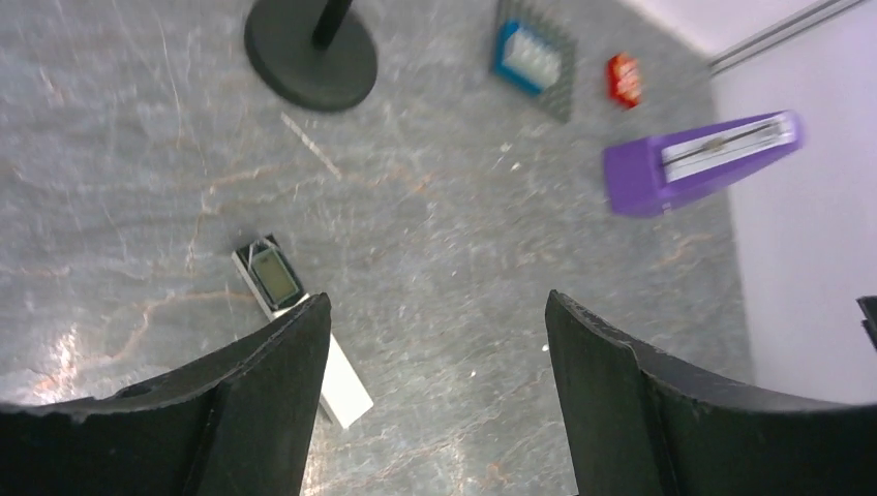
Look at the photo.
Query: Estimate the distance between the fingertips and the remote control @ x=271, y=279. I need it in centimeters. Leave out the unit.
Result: 21.3
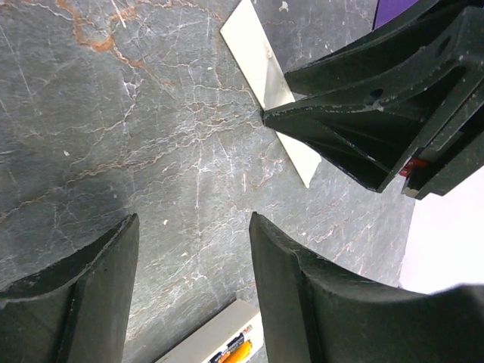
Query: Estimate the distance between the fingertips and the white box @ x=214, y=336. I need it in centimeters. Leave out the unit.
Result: 8.7
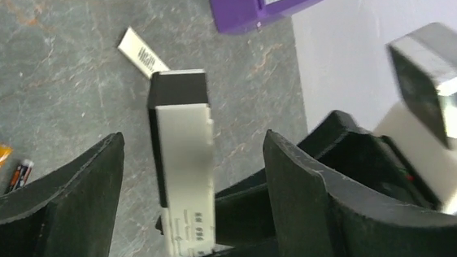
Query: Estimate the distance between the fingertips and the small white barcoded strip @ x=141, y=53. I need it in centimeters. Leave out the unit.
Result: 24.5
